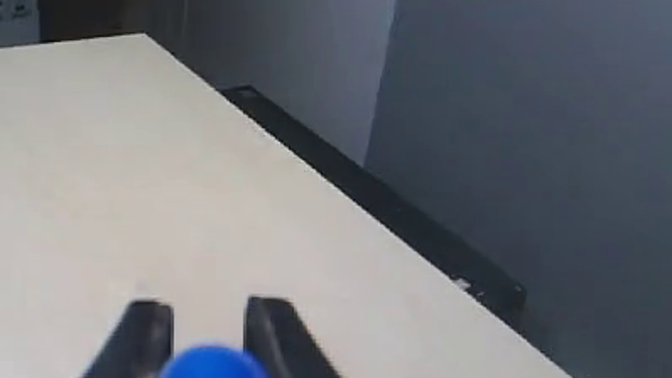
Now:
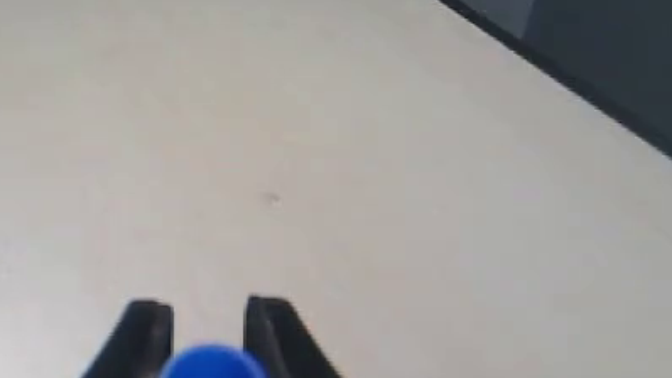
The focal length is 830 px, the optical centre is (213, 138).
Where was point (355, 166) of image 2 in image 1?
[202, 260]
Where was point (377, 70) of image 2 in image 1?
[224, 192]
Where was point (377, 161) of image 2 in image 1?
[218, 257]
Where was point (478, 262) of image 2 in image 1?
hidden
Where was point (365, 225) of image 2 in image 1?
[206, 300]
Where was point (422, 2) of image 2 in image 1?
[262, 142]
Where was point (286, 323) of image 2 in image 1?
on the gripper
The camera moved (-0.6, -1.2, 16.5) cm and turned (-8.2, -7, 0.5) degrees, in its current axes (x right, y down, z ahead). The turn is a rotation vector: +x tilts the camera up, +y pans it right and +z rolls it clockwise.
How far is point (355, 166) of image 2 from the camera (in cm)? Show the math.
Match in image 1: (202, 260)
Lens distortion: small
With the camera's turn undone = (202, 260) rotated by (8.2, 7, -0.5) degrees = (304, 140)
Shift in x = 304 − 355 = -51 px
Pixels from centre = 304 − 213 = 91 px
Depth = (focal length × move right − pixels from centre × move ahead) ÷ shift = (830 × (-0.6) − 91 × 16.5) ÷ (-51) = (-498 − 1501.5) ÷ (-51) = -1999.5 ÷ (-51) = 39.2 cm
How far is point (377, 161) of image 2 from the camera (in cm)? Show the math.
Match in image 1: (218, 257)
Lens distortion: small
With the camera's turn undone = (218, 257) rotated by (8.2, 7, -0.5) degrees = (320, 137)
Shift in x = 320 − 377 = -57 px
Pixels from centre = 320 − 213 = 107 px
Depth = (focal length × move right − pixels from centre × move ahead) ÷ shift = (830 × (-0.6) − 107 × 16.5) ÷ (-57) = (-498 − 1765.5) ÷ (-57) = -2263.5 ÷ (-57) = 39.7 cm
